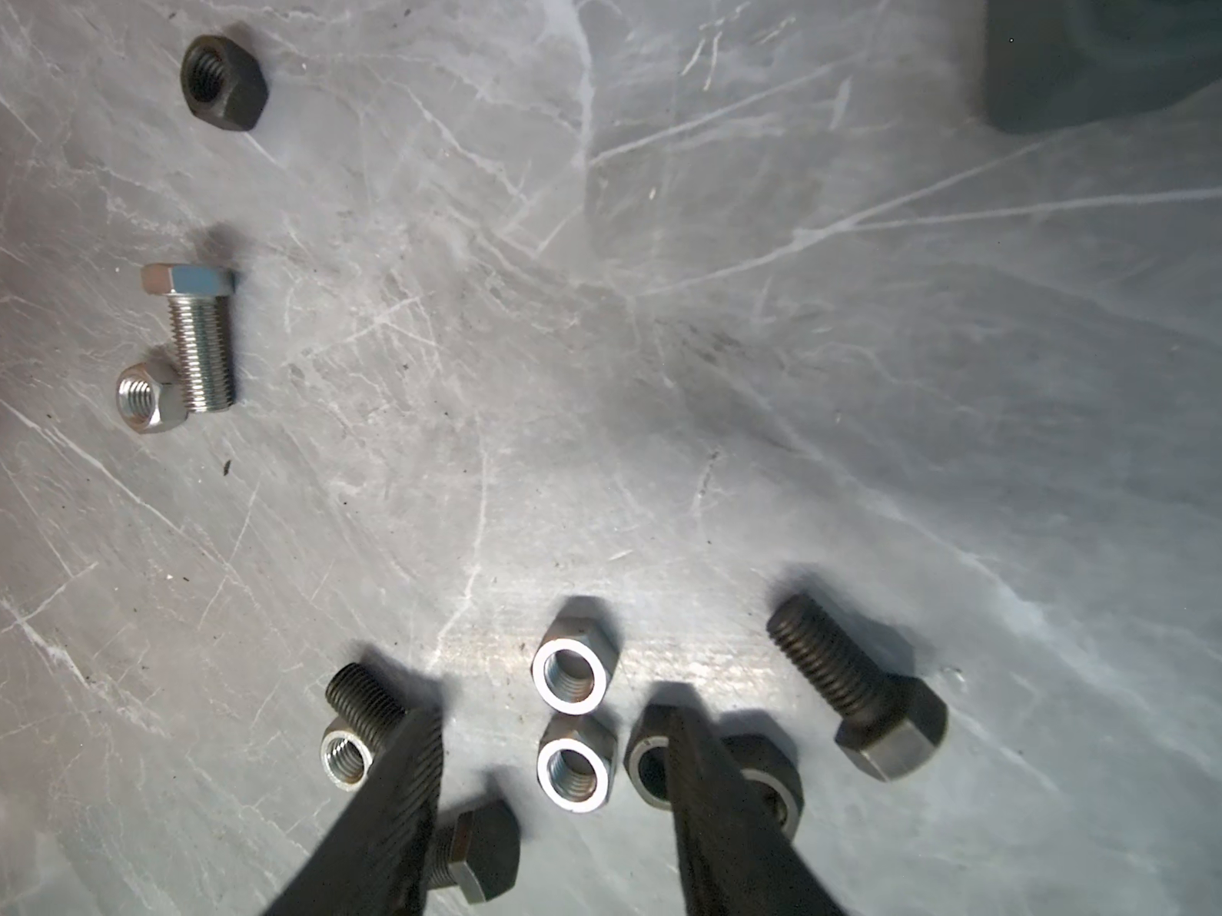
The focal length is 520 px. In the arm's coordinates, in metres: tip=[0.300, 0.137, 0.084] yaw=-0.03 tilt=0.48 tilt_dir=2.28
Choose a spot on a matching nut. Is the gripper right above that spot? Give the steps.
Matching nut: pixel (573, 661)
Going straight down, the gripper lands at: (624, 586)
Error right in the image ≈ -0.015 m
Error up in the image ≈ -0.023 m
Image right, in the arm's axes = (cos(yaw), sin(yaw)) = (cos(-0.03), sin(-0.03)) = (1.000, -0.030)
Image up, in the arm's axes = (-sin(yaw), cos(yaw)) = (0.030, 1.000)
Move = error right × image right + error up × image up = -0.015 × (1.000, -0.030) + (-0.023) × (0.030, 1.000) = (-0.016, -0.023) m
New position = tip + move = (0.300, 0.137) + (-0.016, -0.023) = (0.284, 0.114) m
Distance to move = √((-0.016)² + (-0.023)²) = 0.028 m
Lined up (within 0.02 m)? 0.028 ≥ 0.02, so no
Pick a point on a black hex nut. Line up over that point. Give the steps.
Black hex nut: pixel (225, 87)
Going straight down, the gripper lands at: (624, 586)
Error right in the image ≈ -0.131 m
Error up in the image ≈ 0.149 m
Image right, in the arm's axes = (cos(yaw), sin(yaw)) = (cos(-0.03), sin(-0.03)) = (1.000, -0.030)
Image up, in the arm's axes = (-sin(yaw), cos(yaw)) = (0.030, 1.000)
Move = error right × image right + error up × image up = -0.131 × (1.000, -0.030) + 0.149 × (0.030, 1.000) = (-0.127, 0.153) m
New position = tip + move = (0.300, 0.137) + (-0.127, 0.153) = (0.173, 0.290) m
Distance to move = √((-0.127)² + 0.153²) = 0.199 m
Lined up before moving (within 0.02 m)? 0.199 ≥ 0.02, so no
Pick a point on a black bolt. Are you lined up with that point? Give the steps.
Black bolt: pixel (358, 696)
Going straight down, the gripper lands at: (624, 586)
Error right in the image ≈ -0.092 m
Error up in the image ≈ -0.044 m
Image right, in the arm's axes = (cos(yaw), sin(yaw)) = (cos(-0.03), sin(-0.03)) = (1.000, -0.030)
Image up, in the arm's axes = (-sin(yaw), cos(yaw)) = (0.030, 1.000)
Move = error right × image right + error up × image up = -0.092 × (1.000, -0.030) + (-0.044) × (0.030, 1.000) = (-0.093, -0.041) m
New position = tip + move = (0.300, 0.137) + (-0.093, -0.041) = (0.207, 0.096) m
Distance to move = √((-0.093)² + (-0.041)²) = 0.102 m
Lined up (within 0.02 m)? 0.102 ≥ 0.02, so no
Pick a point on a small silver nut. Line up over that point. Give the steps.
Small silver nut: pixel (148, 389)
Going straight down, the gripper lands at: (624, 586)
Error right in the image ≈ -0.185 m
Error up in the image ≈ 0.056 m
Image right, in the arm's axes = (cos(yaw), sin(yaw)) = (cos(-0.03), sin(-0.03)) = (1.000, -0.030)
Image up, in the arm's axes = (-sin(yaw), cos(yaw)) = (0.030, 1.000)
Move = error right × image right + error up × image up = -0.185 × (1.000, -0.030) + 0.056 × (0.030, 1.000) = (-0.183, 0.062) m
New position = tip + move = (0.300, 0.137) + (-0.183, 0.062) = (0.117, 0.199) m
Distance to move = √((-0.183)² + 0.062²) = 0.193 m
Lined up before moving (within 0.02 m)? 0.193 ≥ 0.02, so no
